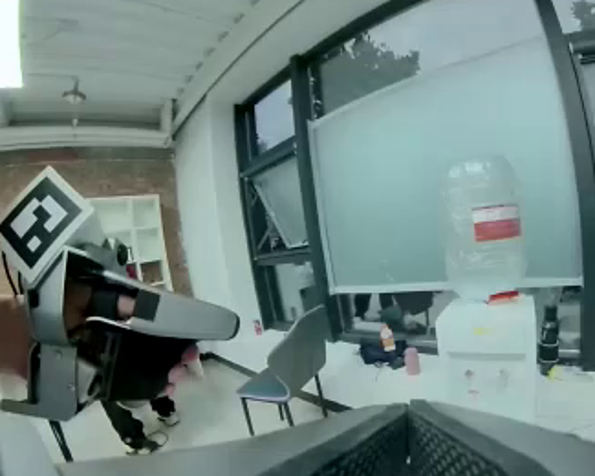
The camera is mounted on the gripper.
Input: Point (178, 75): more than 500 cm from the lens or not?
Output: no
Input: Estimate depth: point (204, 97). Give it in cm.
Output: 282.1 cm
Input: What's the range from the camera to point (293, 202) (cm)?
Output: 243.7 cm
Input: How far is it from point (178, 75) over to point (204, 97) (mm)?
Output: 333 mm
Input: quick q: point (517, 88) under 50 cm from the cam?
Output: no
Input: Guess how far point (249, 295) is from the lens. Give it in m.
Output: 2.748 m
